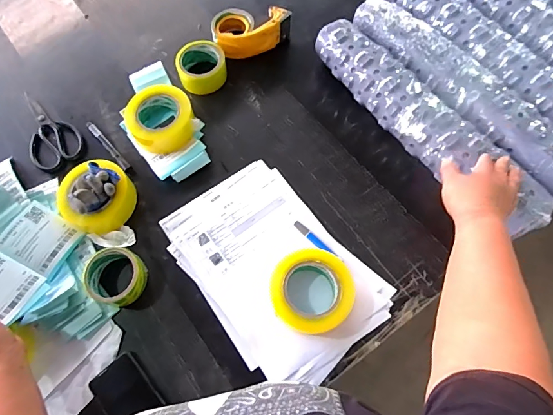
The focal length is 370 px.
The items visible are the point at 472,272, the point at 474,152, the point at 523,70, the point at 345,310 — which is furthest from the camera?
the point at 523,70

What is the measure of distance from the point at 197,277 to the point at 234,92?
0.381 meters

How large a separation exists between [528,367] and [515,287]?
0.271 ft

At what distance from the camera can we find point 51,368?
54.2 centimetres

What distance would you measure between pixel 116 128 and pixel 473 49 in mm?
670

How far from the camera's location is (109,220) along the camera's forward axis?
618 millimetres

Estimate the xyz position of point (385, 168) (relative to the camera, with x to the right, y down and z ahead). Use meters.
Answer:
(0.192, -0.069, 0.689)

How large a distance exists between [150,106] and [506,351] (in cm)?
65.7

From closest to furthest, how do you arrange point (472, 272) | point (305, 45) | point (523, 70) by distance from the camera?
point (472, 272)
point (523, 70)
point (305, 45)

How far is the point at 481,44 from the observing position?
2.266ft

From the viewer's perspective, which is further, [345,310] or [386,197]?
[386,197]

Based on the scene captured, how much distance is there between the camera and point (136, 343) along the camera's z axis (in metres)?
0.560

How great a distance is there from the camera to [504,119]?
63.0cm

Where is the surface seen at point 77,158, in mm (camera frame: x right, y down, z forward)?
(-383, -95, 683)

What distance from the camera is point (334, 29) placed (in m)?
0.692

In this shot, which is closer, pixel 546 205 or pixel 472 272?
pixel 472 272

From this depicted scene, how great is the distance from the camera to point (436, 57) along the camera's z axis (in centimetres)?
67.2

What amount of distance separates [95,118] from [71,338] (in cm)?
42.3

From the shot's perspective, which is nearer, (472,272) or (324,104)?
(472,272)

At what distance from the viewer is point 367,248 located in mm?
628

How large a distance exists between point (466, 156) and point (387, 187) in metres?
0.131

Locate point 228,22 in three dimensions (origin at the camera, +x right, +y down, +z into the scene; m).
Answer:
(-0.100, -0.379, 0.765)

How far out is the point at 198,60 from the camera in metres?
0.754
